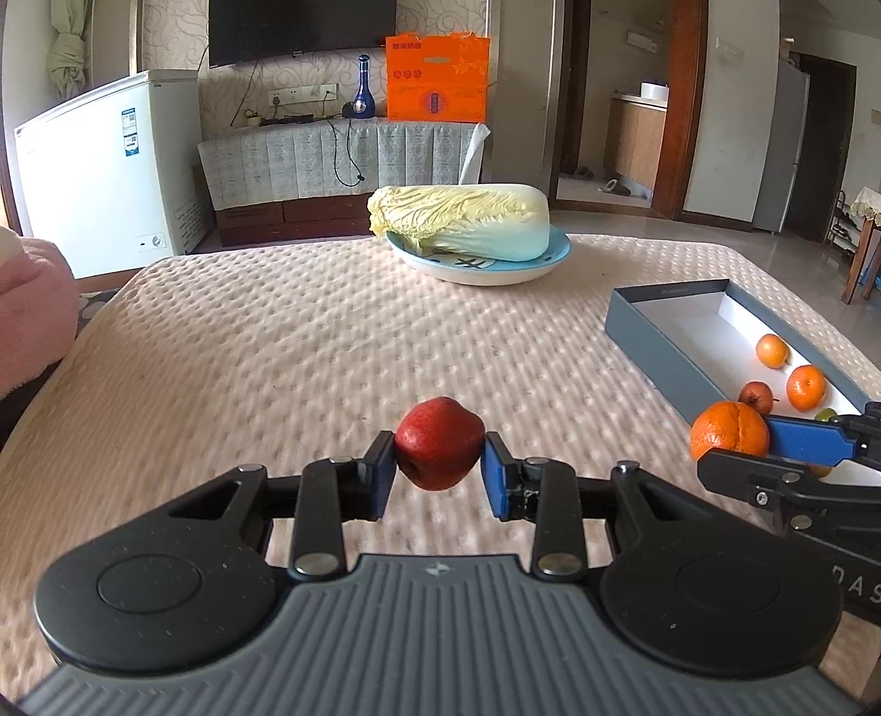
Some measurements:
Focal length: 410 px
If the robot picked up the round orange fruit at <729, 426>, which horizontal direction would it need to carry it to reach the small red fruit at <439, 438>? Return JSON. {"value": "left"}
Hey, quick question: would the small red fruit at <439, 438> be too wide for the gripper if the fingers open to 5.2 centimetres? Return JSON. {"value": false}
